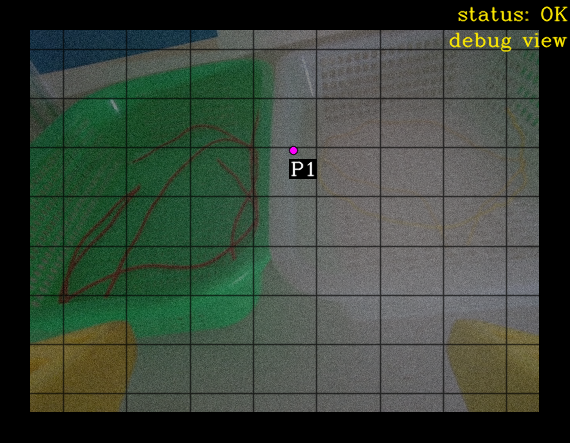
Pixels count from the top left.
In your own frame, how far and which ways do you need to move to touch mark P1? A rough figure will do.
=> 0 cm to the right; 2 cm up; 17 cm forward.
